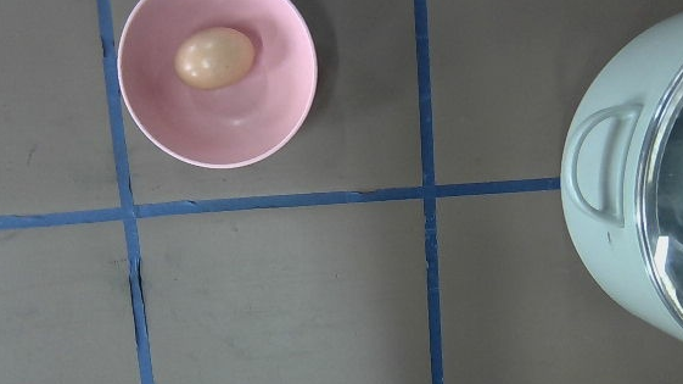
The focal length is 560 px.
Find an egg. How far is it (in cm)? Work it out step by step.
Location: (216, 56)
Edges: (176, 65), (254, 50)
Apparent size = √((254 − 176)² + (65 − 50)²) = 79 px
Real size ≈ 5.8 cm
Depth = focal length × real size ÷ apparent size = 560 × 5.8 ÷ 79 = 41.1 cm
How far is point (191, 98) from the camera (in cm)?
43.0
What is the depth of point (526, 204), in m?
0.459
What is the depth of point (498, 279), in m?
0.466
